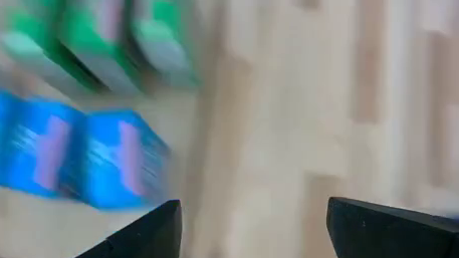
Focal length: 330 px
Gripper pointing at the blue cereal box @ (128, 154) with under 4 centimeters of offset from its axis?
No.
You're looking through the wrist camera. How would you move to aim straight at the green cereal box @ (96, 35)? Answer in a sentence.
The alignment correction needed for the green cereal box @ (96, 35) in the gripper's frame is 11.7 centimeters to the left and 5.9 centimeters up.
How far is it, along the gripper's heading, from the fingertips to the blue cereal box @ (128, 154)? Answer in a sentence.
The forward offset of the blue cereal box @ (128, 154) from the gripper's fingertips along the gripper's pointing direction is 13.9 centimeters.
How far forward along the approach axis does the green cereal box @ (96, 35) sit relative to the gripper's fingertips? Answer in a sentence.
Along the tool axis, the green cereal box @ (96, 35) sits beyond the tool tip by 19.2 centimeters.
